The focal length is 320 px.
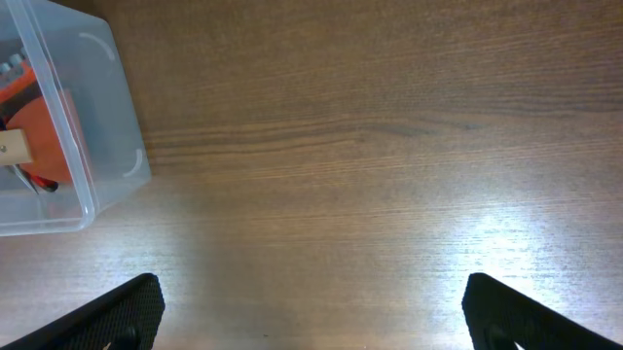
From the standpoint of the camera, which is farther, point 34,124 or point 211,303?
point 211,303

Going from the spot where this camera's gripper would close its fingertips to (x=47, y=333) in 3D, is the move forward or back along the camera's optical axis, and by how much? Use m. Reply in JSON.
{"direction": "back", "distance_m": 0.035}

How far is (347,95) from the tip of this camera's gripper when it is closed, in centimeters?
22.1

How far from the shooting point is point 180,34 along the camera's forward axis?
29.4 cm

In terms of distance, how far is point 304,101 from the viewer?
29.4 centimetres

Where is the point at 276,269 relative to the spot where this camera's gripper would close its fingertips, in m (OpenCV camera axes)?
(-0.035, 0.073, 0.258)

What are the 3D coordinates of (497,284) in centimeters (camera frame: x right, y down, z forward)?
(5.0, 2.9, 8.2)

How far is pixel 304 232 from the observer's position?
0.334 metres

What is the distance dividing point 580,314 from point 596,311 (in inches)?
0.52

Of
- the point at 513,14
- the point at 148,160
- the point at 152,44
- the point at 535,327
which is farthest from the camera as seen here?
the point at 148,160

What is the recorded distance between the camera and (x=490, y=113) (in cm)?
27.2

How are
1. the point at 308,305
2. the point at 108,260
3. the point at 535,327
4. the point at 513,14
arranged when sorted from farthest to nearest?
the point at 108,260, the point at 308,305, the point at 513,14, the point at 535,327

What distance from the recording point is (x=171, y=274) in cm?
37.9

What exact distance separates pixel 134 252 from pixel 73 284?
116mm

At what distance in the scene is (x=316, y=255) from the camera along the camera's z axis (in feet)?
1.113

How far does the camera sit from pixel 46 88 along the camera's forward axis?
0.726 ft

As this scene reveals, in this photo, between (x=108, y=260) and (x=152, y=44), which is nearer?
(x=152, y=44)

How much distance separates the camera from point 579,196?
11.00 inches

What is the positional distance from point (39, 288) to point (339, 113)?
0.464 metres

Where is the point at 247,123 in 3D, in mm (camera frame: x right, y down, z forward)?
(-59, -49, 309)

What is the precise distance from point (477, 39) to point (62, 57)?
327 millimetres

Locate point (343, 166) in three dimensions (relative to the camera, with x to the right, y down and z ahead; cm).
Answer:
(3.3, -0.7, 30.6)

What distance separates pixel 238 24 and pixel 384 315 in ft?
1.090

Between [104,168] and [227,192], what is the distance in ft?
0.370

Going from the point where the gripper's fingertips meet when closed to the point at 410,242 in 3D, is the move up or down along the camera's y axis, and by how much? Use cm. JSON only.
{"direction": "down", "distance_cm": 3.5}

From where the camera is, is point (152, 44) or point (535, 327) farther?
point (152, 44)

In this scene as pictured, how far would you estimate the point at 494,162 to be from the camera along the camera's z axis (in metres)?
0.283
